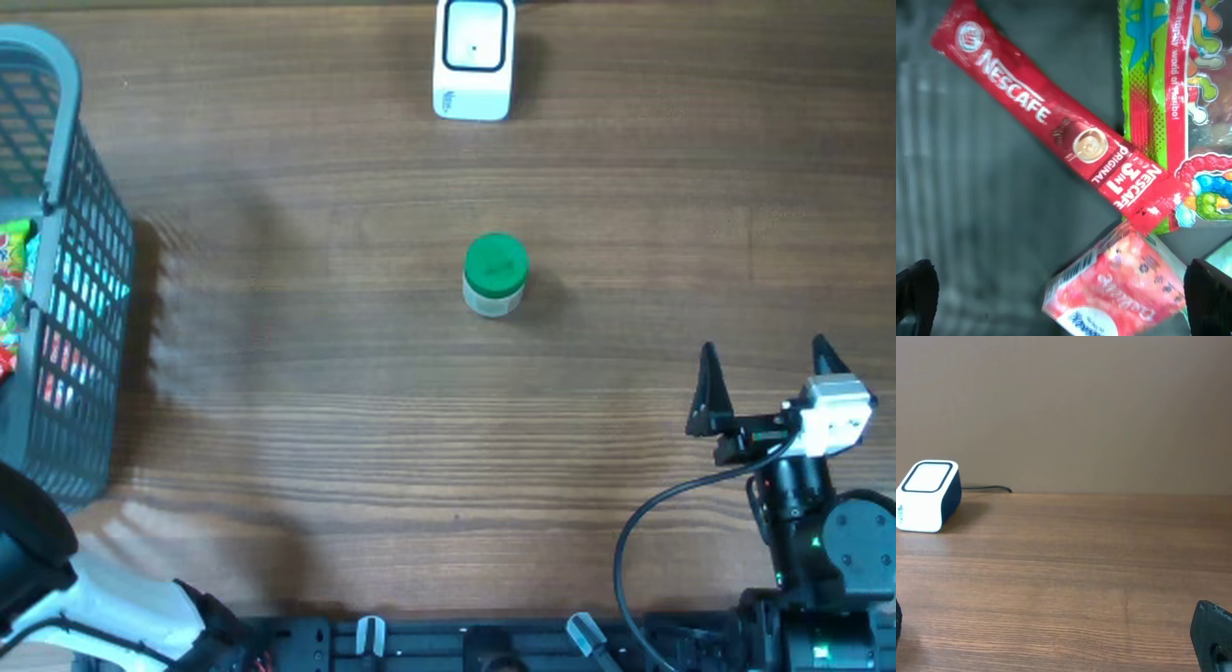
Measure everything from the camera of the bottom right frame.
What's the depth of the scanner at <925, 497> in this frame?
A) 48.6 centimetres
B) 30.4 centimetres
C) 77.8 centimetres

A

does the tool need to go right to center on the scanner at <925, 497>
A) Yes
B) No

B

